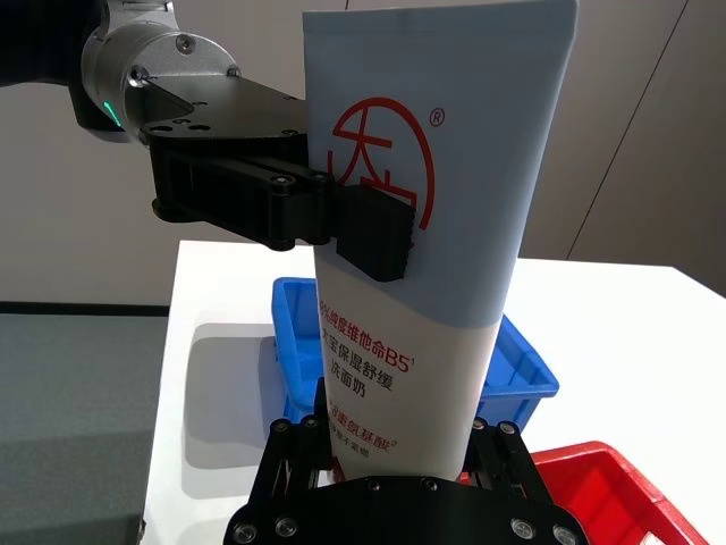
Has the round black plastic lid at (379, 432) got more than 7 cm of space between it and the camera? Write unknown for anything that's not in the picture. unknown
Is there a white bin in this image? no
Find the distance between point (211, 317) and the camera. 50.5 cm
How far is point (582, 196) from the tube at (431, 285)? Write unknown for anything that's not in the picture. 170.6 cm
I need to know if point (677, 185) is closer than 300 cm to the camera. yes
